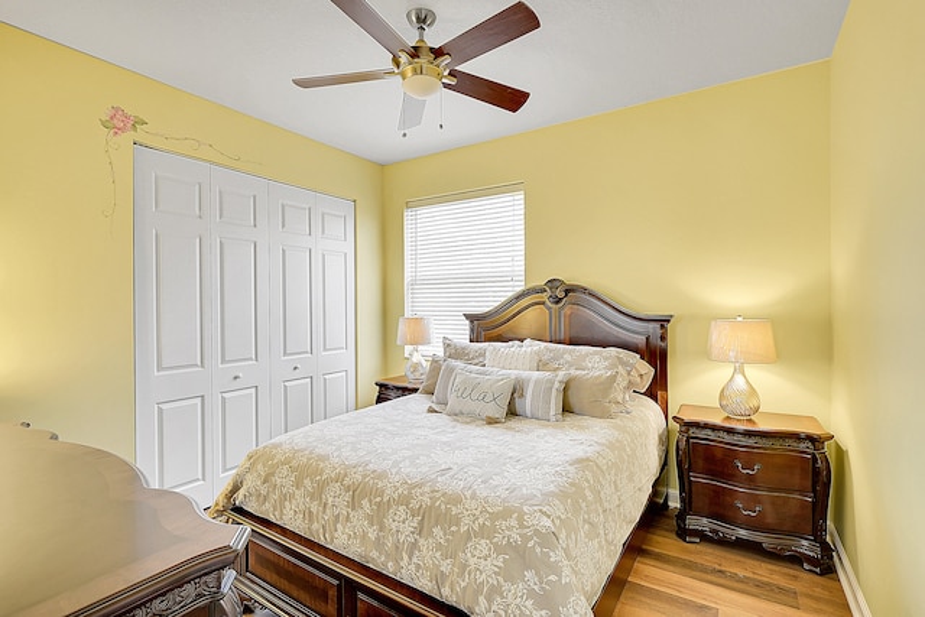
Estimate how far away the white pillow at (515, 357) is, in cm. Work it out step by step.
Opposite edges: (485, 356), (538, 359)
Actual size ≈ 35.4 cm
Size in pixels = √((538 - 485)² + (359 - 356)²) = 53 px
Focal length ≈ 450 px
Distance from the camera = focal length × actual size / size in pixels = 450 × 35.4 / 53 = 300.6 cm
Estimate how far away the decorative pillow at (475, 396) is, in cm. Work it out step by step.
Opposite edges: (449, 390), (510, 401)
Actual size ≈ 34.9 cm
Size in pixels = √((510 - 449)² + (401 - 390)²) = 62 px
Distance from the camera = focal length × actual size / size in pixels = 450 × 34.9 / 62 = 253.3 cm
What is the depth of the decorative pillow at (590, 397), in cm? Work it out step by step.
Opposite edges: (562, 406), (624, 406)
Actual size ≈ 35.4 cm
Size in pixels = 624 - 562 = 62 px
Distance from the camera = focal length × actual size / size in pixels = 450 × 35.4 / 62 = 256.9 cm
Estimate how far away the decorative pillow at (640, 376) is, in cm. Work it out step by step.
Opposite edges: (648, 363), (633, 391)
Actual size ≈ 21.4 cm
Size in pixels = √((648 - 633)² + (391 - 363)²) = 32 px
Distance from the camera = focal length × actual size / size in pixels = 450 × 21.4 / 32 = 300.9 cm
